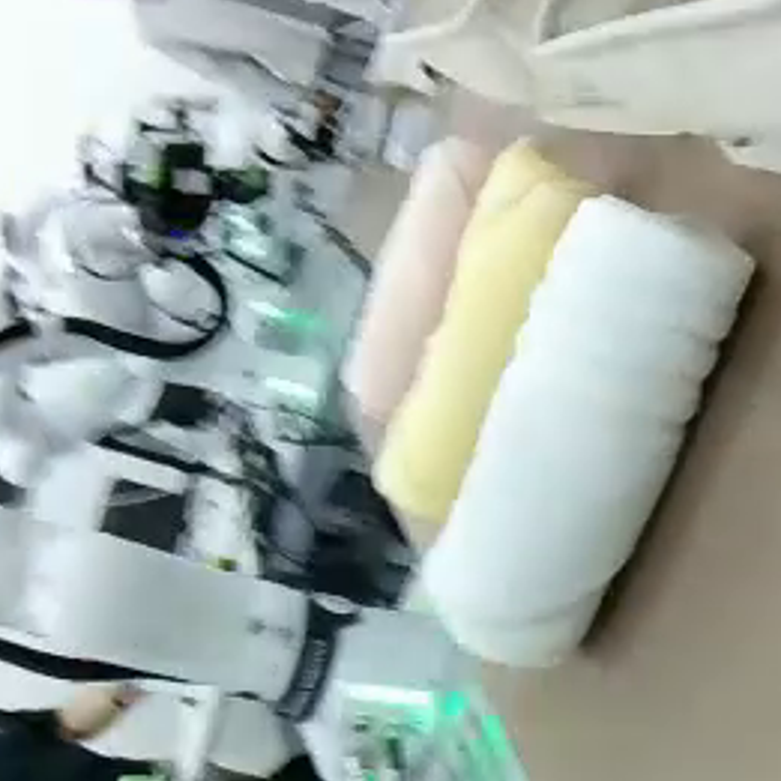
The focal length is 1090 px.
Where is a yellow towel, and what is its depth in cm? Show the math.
Position in the image: (528, 198)
Opposite edges: (395, 506), (549, 166)
Apparent span = sqrt((549 - 395)^2 + (506 - 166)^2) = 373 px
Actual span: about 21.2 cm
Depth = focal length * actual span / apparent span = 1090 * 21.2 / 373 = 62.0 cm
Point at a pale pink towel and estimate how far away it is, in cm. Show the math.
Position in the image: (423, 243)
Opposite edges: (367, 417), (458, 139)
Apparent span = sqrt((458 - 367)^2 + (417 - 139)^2) = 293 px
Actual span: about 21.5 cm
Depth = focal length * actual span / apparent span = 1090 * 21.5 / 293 = 80.0 cm
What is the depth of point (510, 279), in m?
0.585
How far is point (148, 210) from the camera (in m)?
1.018
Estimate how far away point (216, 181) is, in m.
1.014
